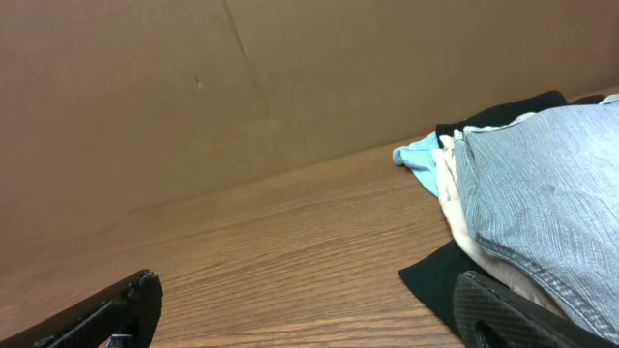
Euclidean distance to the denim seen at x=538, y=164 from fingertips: 12.5 inches
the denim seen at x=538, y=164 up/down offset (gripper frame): Down 2.0 inches
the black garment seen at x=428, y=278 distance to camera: 12.0 inches
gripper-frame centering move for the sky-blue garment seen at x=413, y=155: Right 6.6 inches, down 4.3 inches
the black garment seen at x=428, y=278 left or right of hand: Right
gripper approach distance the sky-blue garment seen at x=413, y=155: 15.5 inches
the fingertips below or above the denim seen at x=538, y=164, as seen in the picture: Below
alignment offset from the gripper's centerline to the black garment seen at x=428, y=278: Right 4.6 inches, down 5.9 inches
